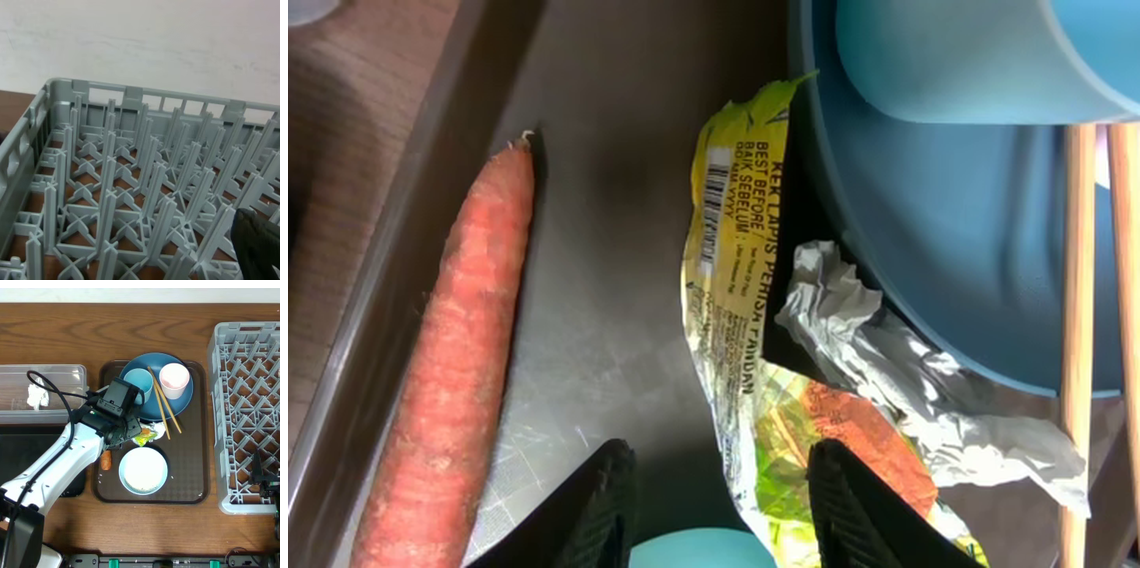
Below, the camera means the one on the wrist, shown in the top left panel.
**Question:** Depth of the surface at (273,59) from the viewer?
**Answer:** 57.7 cm

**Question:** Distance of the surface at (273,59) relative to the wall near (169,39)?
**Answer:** 22.8 cm

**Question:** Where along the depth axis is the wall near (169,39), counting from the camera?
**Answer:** 53.5 cm

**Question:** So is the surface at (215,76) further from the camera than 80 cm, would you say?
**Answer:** no

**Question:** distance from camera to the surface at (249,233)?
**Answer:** 8.8 cm

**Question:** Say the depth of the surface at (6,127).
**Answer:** 43.3 cm

